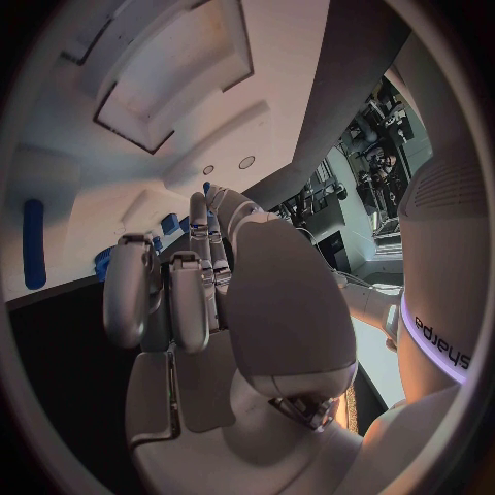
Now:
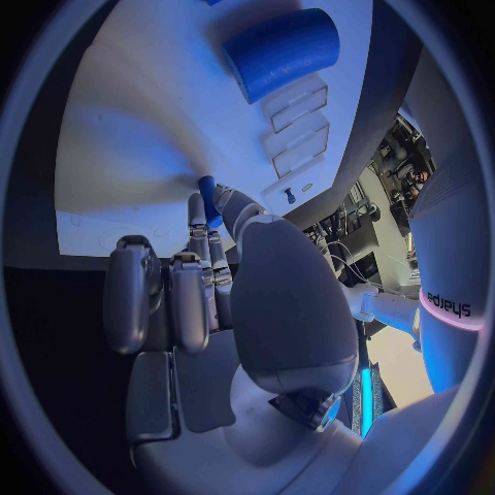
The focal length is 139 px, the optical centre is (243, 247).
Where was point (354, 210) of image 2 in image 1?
[320, 190]
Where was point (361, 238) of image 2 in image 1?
[327, 217]
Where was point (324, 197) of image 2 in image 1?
[283, 176]
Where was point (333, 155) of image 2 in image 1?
[289, 107]
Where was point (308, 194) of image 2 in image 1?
[256, 172]
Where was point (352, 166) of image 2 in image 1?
[321, 135]
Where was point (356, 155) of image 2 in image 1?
[327, 118]
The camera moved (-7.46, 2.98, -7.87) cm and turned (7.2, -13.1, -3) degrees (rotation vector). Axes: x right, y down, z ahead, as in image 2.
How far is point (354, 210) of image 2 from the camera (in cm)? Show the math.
Match in image 1: (320, 190)
Lens distortion: too large to triangulate
Estimated depth ~ 123.2 cm
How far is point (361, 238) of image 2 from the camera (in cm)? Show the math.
Match in image 1: (327, 217)
Lens distortion: too large to triangulate
Estimated depth ~ 118.7 cm
